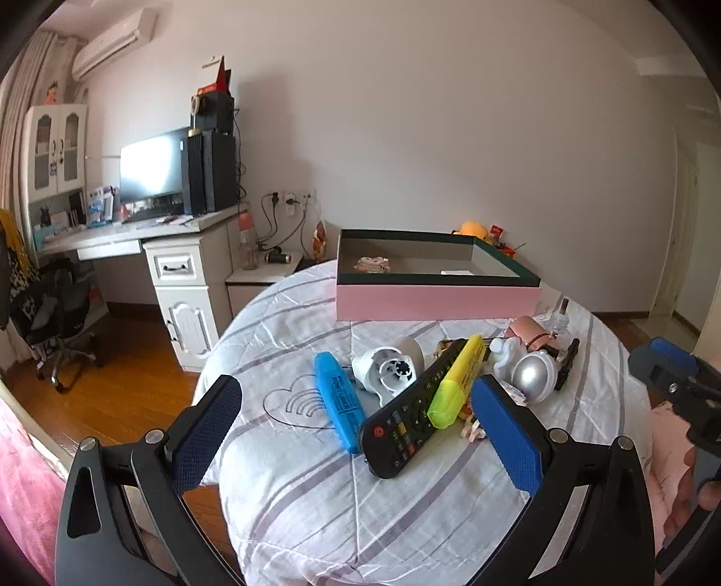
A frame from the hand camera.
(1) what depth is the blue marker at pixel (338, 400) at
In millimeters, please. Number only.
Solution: 196
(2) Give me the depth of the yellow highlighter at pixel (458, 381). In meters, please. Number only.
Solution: 0.183
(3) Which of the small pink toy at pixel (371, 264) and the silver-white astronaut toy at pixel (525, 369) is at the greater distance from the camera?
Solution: small pink toy
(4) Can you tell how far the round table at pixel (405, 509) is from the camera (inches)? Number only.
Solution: 4.9
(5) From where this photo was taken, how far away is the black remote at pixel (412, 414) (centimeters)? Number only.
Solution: 16.9
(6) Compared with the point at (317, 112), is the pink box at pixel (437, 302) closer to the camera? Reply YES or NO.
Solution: YES.
